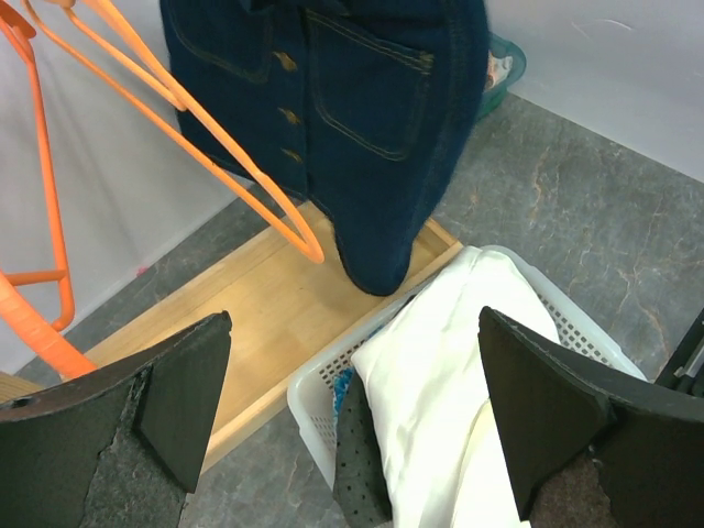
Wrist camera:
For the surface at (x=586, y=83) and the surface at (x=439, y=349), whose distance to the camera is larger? the surface at (x=586, y=83)
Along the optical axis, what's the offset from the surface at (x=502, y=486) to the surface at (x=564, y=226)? 301 millimetres
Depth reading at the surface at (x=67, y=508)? 69 millimetres
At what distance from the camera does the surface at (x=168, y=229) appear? 752 millimetres
